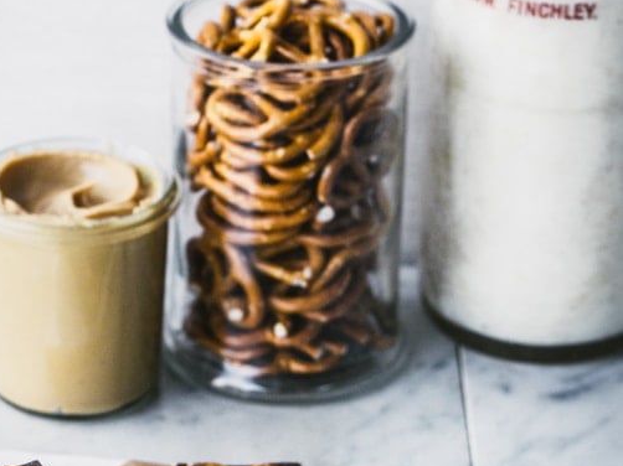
| distance camera to point x=264, y=57 | 824 mm |
| the jar of peanut butter seen at x=72, y=273 camera depth | 827 mm |
| point x=540, y=284 camera depth | 867 mm |
